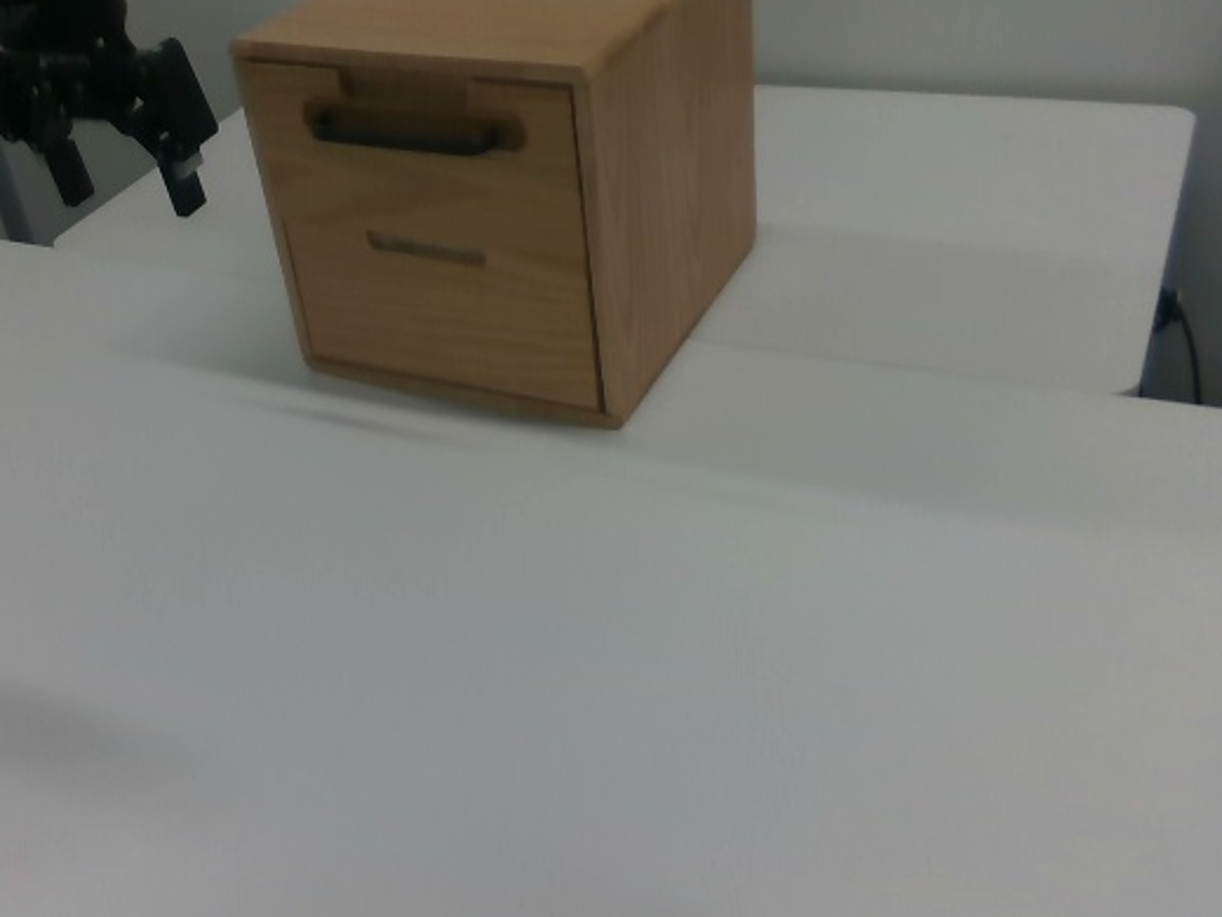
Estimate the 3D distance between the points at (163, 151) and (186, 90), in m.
0.04
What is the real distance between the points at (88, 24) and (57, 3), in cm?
2.0
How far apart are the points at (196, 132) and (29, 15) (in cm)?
10.7
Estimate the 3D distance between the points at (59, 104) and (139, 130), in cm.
6.0
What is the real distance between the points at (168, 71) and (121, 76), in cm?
3.0
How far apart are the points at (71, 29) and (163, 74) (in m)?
0.05
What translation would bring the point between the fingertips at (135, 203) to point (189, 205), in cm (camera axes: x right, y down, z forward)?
4.0, 0.6, -3.4
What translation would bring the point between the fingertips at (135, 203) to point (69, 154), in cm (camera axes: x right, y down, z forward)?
-4.2, -3.1, 0.6
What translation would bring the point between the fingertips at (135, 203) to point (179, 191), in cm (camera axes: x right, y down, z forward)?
3.6, -0.2, -3.9
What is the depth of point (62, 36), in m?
0.78
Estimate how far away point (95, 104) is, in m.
0.81
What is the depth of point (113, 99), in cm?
81.1
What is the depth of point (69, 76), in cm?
81.5
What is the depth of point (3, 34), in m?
0.78
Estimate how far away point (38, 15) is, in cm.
76.6
